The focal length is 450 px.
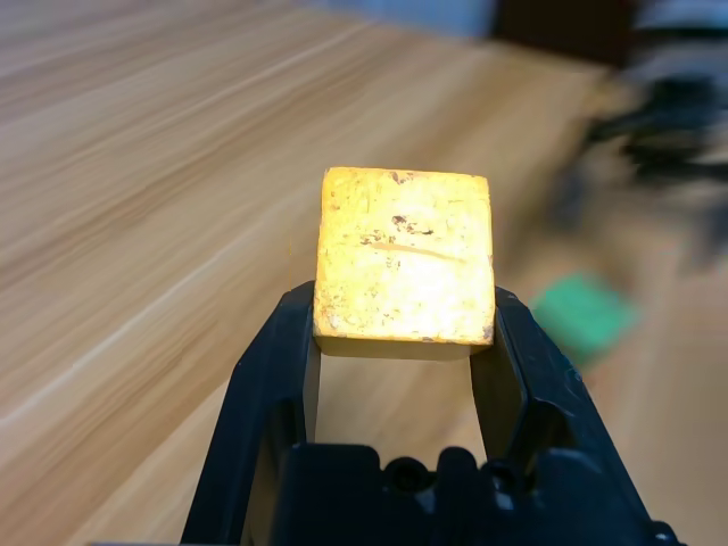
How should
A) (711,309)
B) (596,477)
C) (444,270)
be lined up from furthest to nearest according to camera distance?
1. (711,309)
2. (444,270)
3. (596,477)

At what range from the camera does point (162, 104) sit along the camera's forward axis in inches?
20.41

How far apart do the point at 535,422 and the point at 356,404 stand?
199mm

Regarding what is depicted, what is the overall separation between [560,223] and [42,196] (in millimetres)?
458

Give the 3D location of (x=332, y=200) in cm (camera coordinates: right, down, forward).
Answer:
(-0.7, -1.8, 10.8)

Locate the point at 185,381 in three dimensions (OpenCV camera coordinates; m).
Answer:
(-0.108, 0.064, 0.273)

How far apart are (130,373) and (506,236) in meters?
0.305

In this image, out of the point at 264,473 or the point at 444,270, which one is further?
the point at 444,270

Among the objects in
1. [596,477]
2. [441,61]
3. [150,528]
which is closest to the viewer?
[596,477]

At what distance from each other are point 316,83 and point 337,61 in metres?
0.080

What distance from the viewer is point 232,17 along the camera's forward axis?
2.406ft

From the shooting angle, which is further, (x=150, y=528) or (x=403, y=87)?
(x=403, y=87)

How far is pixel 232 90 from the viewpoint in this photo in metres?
0.551

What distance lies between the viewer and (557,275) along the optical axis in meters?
0.355

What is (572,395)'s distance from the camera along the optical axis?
8.0 cm

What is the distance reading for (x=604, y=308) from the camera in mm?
232

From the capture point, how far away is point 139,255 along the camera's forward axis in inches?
13.63

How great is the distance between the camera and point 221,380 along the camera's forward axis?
0.275 m

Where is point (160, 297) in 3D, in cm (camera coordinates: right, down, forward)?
(-14.4, 1.5, 31.9)

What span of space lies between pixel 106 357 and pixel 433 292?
257mm

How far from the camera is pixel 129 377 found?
0.895 ft

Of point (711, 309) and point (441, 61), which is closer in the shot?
point (711, 309)

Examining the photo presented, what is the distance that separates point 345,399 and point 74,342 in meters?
0.179
